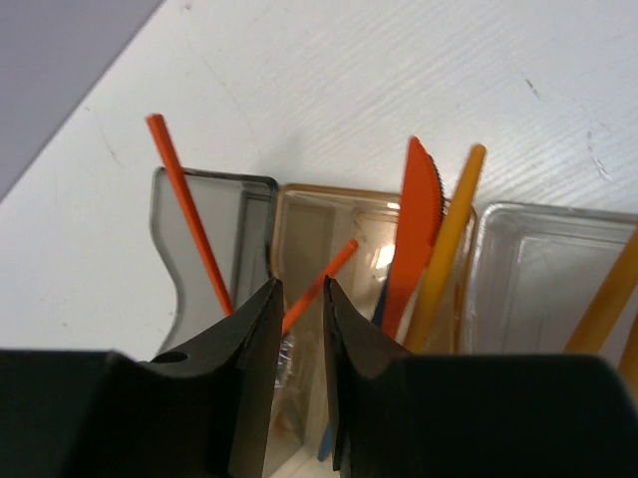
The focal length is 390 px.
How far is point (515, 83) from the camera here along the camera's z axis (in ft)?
0.578

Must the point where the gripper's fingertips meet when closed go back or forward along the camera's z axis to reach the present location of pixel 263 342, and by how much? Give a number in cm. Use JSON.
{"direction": "back", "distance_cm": 3.3}

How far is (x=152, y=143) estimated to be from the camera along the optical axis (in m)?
0.302

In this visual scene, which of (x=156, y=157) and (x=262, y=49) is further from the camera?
(x=156, y=157)

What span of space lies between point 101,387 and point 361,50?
0.716ft

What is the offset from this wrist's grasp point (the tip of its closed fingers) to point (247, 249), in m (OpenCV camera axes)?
(-0.041, -0.014, 0.110)

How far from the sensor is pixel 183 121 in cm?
28.4

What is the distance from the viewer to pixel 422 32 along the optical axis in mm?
197

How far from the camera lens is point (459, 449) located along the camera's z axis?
3.0cm

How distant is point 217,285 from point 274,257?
5.5cm

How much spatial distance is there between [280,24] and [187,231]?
0.459 ft

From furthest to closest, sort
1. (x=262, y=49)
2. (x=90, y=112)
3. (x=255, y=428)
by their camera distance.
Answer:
(x=90, y=112) → (x=262, y=49) → (x=255, y=428)

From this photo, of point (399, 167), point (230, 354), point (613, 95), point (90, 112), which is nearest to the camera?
point (230, 354)

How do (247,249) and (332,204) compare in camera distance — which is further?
(247,249)

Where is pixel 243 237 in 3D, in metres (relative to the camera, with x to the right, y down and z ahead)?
(-0.050, -0.005, 0.261)

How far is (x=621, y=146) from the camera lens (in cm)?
15.8

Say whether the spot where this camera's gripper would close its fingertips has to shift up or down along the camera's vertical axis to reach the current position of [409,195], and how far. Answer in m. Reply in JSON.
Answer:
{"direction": "up", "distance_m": 0.033}

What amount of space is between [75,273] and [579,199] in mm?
394

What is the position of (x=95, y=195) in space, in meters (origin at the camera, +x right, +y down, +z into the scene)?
(-0.198, -0.044, 0.342)

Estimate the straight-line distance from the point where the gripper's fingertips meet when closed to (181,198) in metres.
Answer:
0.084

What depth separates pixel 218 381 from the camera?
0.224 feet

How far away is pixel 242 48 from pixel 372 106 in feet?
0.346

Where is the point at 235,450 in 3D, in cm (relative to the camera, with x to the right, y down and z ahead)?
(-1.8, 4.4, 8.2)

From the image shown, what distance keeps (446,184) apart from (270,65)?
135mm

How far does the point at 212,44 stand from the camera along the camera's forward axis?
0.268 m

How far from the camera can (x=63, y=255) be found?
0.371m

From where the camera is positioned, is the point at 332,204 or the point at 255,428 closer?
the point at 255,428
